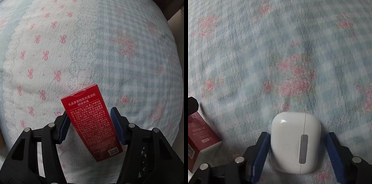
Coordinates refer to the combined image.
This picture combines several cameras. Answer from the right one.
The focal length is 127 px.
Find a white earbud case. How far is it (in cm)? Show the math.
Location: (295, 143)
Opposite edges: (270, 141), (319, 144)
Span in pixels = √((319 - 270)² + (144 - 141)²) = 49 px
True span ≈ 4.2 cm
Depth = focal length · true span / span in pixels = 127 · 4.2 / 49 = 10.9 cm
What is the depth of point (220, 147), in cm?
12.1
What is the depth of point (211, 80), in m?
0.119
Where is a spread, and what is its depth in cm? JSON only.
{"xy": [296, 45], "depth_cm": 11.6}
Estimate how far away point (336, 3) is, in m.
0.119
